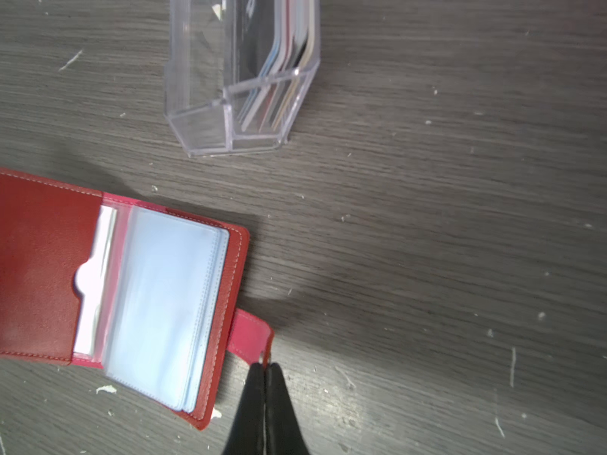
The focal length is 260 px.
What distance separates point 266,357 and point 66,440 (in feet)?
0.563

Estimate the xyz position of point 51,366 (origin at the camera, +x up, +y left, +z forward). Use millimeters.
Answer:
(-91, 175, 154)

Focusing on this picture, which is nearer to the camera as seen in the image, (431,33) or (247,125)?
(247,125)

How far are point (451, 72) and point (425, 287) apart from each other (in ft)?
0.324

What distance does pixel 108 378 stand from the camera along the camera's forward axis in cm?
14.8

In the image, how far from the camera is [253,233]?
142 mm

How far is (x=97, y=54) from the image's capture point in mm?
157

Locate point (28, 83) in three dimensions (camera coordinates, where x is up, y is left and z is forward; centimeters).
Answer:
(10.0, 20.3, 16.3)

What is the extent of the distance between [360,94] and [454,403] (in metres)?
0.148

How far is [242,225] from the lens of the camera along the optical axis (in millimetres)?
142

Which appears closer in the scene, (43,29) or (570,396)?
(570,396)

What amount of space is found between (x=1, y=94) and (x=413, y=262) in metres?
0.306

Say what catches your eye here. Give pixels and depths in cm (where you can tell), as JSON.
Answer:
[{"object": "clear pages", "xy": [164, 300]}, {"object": "cards", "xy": [275, 75], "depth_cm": 8.2}]

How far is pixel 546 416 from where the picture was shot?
125mm

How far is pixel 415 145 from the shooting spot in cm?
13.6

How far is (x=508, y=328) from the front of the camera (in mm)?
128

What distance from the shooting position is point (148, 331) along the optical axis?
0.134 m
